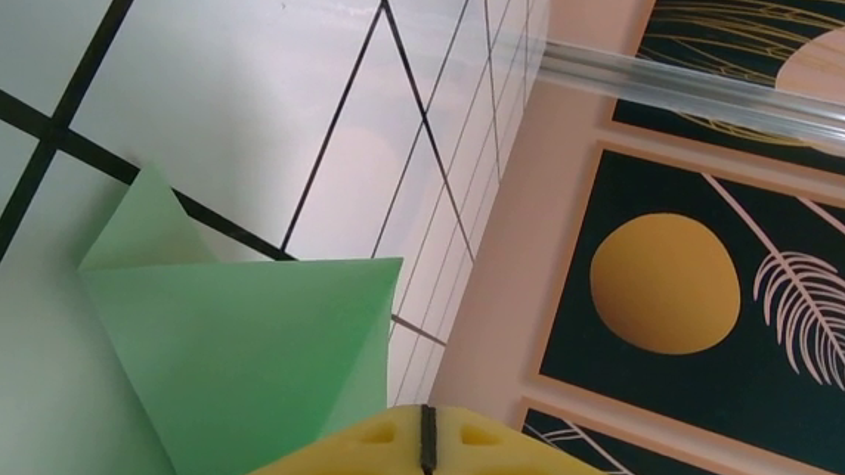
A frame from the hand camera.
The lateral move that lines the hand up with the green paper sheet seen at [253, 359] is 4.0 cm to the left.
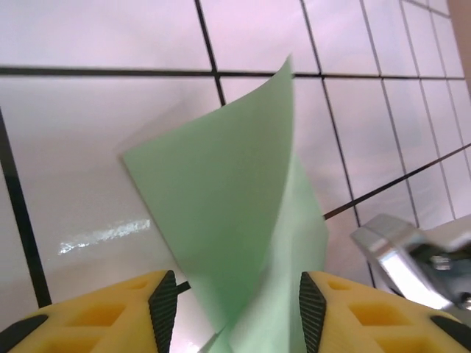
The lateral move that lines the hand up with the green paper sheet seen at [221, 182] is 0.8 cm to the left.
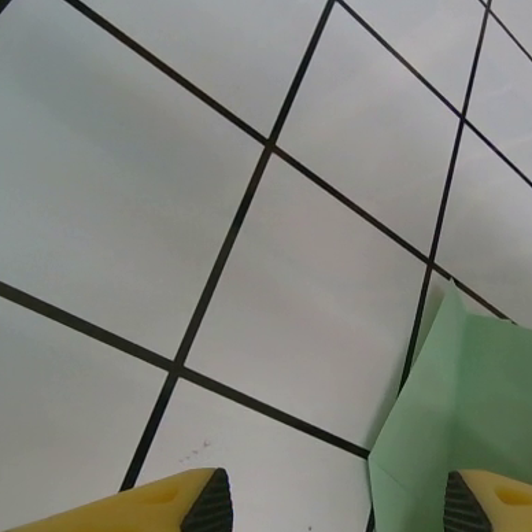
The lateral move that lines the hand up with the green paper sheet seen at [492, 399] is 7.7 cm to the right.
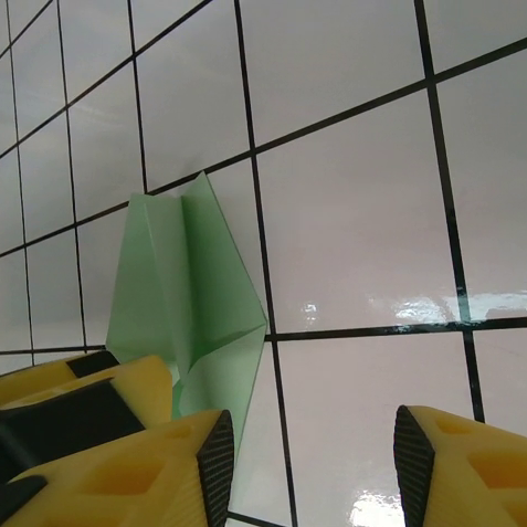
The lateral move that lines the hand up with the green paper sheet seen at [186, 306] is 7.3 cm to the left.
